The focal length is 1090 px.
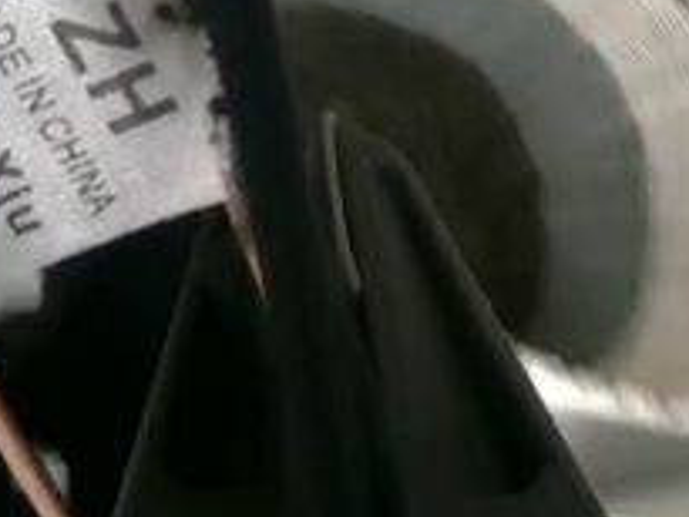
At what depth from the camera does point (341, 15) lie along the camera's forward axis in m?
0.990

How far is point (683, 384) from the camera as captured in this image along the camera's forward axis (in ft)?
2.703

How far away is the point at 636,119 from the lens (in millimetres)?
878

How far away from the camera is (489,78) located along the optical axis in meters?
1.020

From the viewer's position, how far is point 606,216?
946mm

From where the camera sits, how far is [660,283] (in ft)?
2.909

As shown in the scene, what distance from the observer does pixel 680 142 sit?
84.5cm
